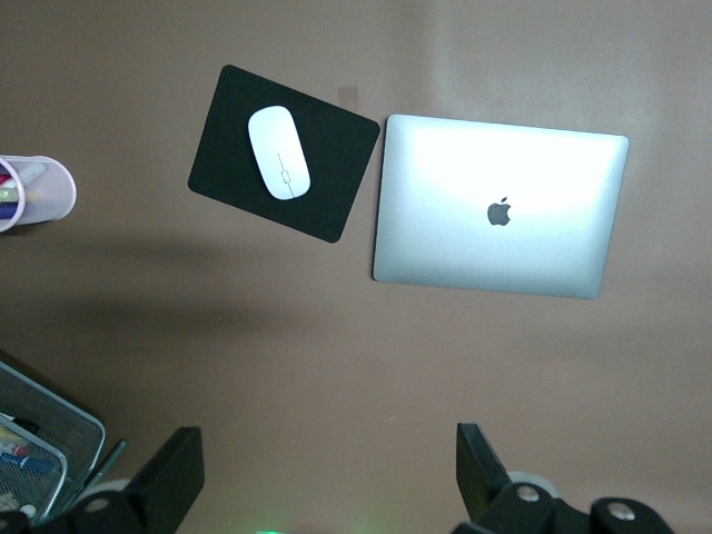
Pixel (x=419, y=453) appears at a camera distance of 62.5 cm.
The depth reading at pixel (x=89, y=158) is 54.2 cm.
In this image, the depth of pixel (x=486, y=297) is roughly 57.6 cm.
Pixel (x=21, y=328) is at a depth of 59.0 cm.
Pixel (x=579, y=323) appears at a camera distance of 58.3 cm.
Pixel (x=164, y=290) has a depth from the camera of 57.7 cm.
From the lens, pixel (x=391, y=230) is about 55.3 cm away.
